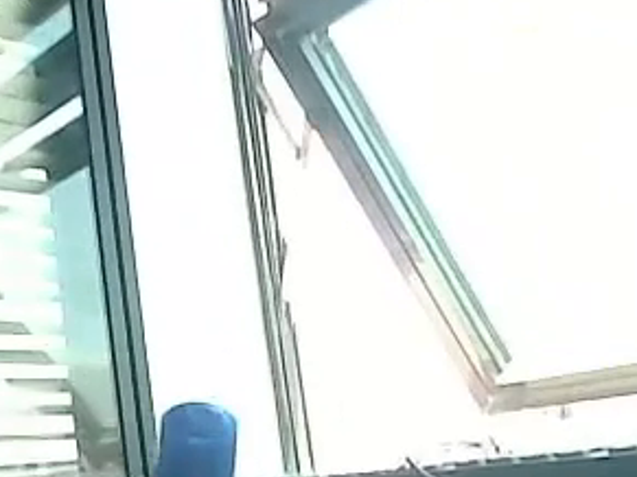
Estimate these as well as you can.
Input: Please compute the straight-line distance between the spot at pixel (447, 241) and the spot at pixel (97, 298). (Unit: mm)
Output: about 385 mm
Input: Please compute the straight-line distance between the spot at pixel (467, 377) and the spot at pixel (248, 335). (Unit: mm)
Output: about 270 mm
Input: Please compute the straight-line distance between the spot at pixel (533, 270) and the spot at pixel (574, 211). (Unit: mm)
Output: about 78 mm
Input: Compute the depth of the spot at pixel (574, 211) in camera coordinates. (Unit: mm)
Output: about 923 mm
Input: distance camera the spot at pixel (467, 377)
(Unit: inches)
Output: about 40.2 in
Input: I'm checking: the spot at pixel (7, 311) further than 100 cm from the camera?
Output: no
